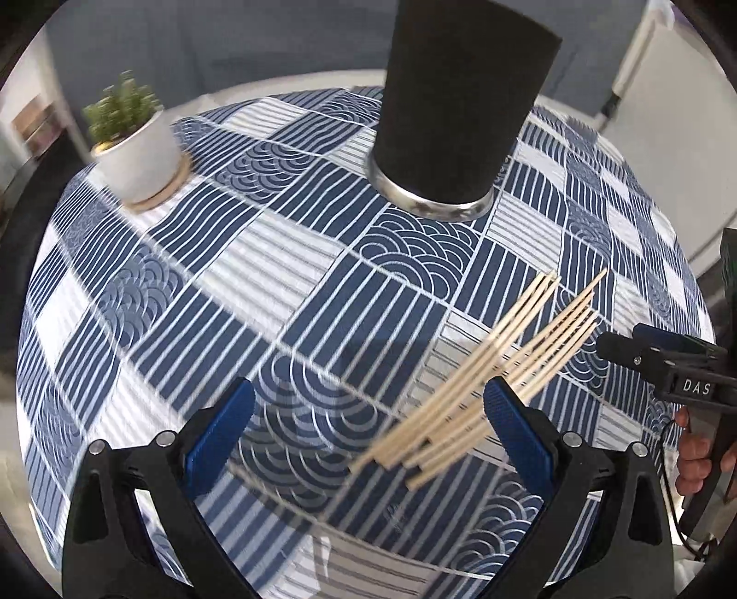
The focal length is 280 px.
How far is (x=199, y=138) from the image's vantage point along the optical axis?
23.2 centimetres

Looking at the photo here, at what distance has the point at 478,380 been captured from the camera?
15.3 centimetres

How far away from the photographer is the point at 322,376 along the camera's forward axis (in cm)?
14.8

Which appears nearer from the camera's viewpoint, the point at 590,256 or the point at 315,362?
the point at 315,362

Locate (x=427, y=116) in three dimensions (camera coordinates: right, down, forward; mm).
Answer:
(36, -113, 144)

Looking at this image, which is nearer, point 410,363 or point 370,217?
point 410,363

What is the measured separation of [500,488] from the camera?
0.413ft

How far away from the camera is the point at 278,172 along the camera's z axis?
21.3 centimetres

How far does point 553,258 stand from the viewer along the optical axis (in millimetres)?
206

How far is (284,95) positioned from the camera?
0.916 ft

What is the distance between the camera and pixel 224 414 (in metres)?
0.081

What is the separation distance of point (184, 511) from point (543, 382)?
0.639 ft

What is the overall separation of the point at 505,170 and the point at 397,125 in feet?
0.510

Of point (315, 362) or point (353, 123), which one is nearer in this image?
point (315, 362)

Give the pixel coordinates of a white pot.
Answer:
(137, 152)

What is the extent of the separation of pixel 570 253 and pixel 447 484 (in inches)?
8.77

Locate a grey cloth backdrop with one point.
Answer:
(276, 41)

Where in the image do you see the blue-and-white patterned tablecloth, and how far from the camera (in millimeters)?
(258, 257), 175 millimeters

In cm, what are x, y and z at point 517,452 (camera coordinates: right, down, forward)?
(5.1, 5.1, 7.6)

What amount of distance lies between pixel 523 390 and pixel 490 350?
3.5cm

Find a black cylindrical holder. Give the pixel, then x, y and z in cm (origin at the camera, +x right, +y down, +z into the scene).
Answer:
(455,101), at (5.0, -11.4, 12.8)
